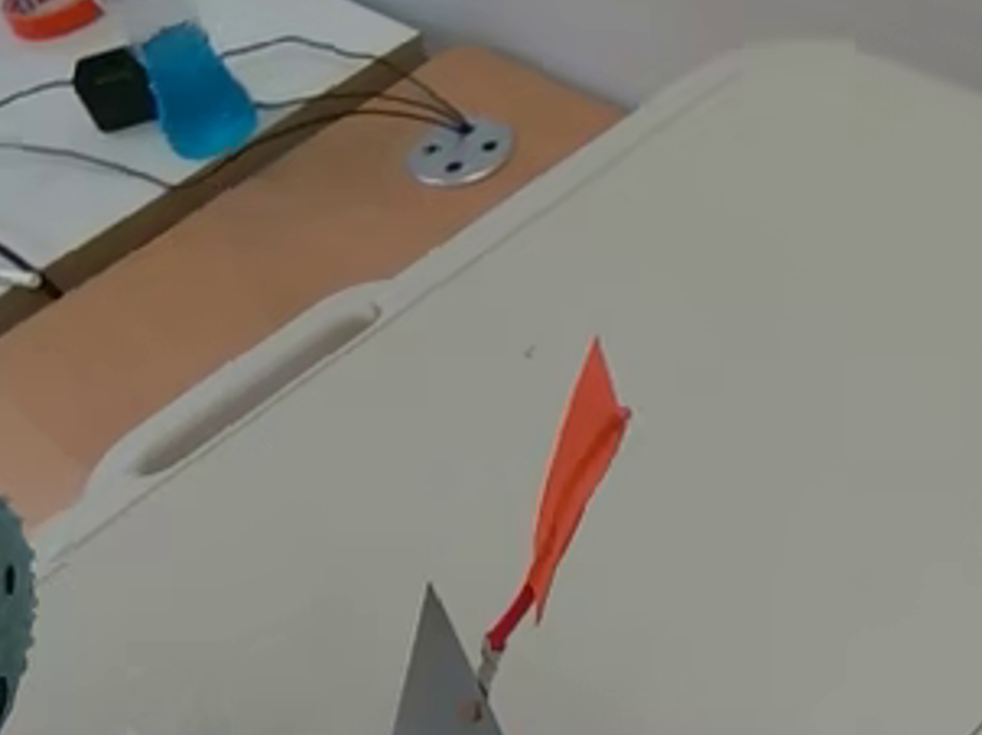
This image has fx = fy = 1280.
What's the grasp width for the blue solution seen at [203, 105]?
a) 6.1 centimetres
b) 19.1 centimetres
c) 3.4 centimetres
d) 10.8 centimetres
a
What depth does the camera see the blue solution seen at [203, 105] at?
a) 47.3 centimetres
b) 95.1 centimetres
b
